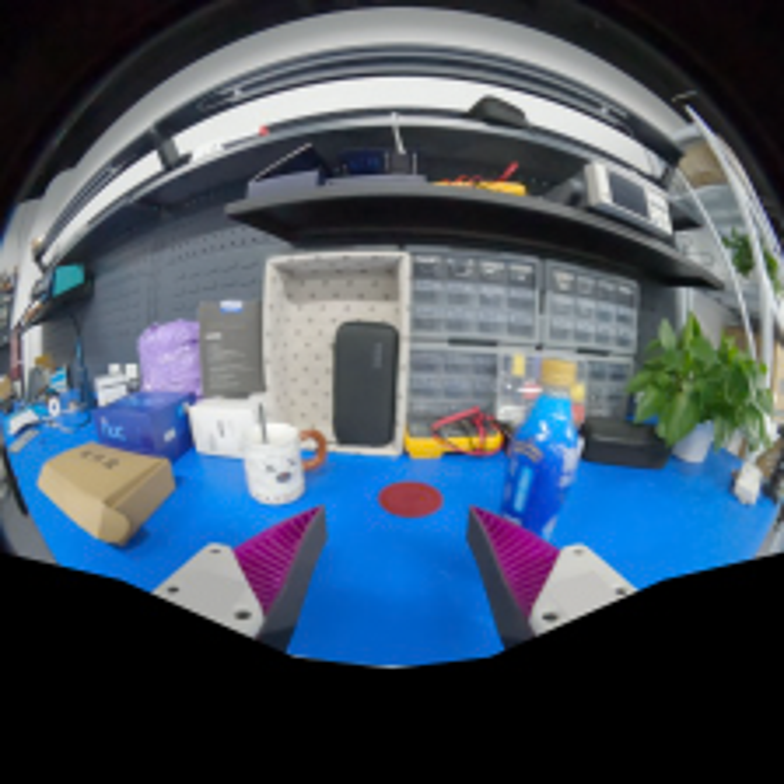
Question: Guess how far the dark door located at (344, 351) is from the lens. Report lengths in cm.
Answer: 50.0

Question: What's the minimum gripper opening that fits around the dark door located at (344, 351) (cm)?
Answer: 10.2

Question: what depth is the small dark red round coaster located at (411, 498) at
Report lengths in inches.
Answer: 15.9

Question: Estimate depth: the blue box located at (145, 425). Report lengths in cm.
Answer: 38.0

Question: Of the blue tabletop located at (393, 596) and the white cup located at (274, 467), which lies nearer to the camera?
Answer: blue tabletop

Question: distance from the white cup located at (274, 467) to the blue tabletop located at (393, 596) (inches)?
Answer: 8.4

